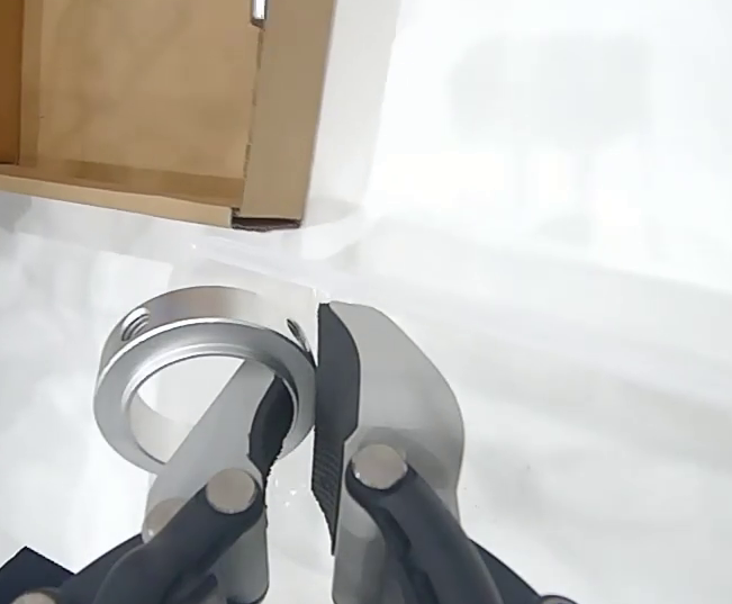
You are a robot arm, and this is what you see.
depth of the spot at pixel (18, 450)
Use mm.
I'd estimate 387 mm.
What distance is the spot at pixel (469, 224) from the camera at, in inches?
About 10.0 in from the camera.
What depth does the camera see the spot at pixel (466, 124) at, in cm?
Depth: 25.1 cm.
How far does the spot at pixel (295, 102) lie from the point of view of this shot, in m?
0.243 m.
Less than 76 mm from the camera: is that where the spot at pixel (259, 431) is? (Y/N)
N.
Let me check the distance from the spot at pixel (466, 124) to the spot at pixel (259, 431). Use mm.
I'd say 194 mm.
